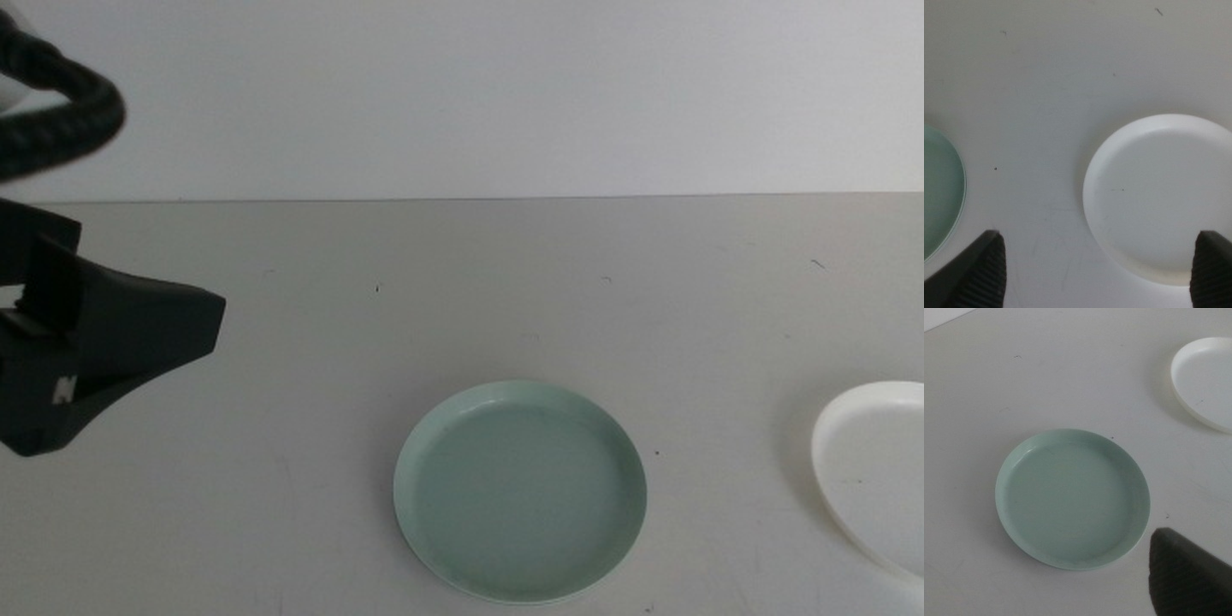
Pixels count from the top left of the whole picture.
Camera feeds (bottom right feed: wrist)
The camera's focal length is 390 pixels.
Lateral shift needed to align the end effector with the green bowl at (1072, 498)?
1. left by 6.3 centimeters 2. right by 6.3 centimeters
2
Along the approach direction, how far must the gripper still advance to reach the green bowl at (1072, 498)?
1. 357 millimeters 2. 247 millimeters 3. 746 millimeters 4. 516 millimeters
1
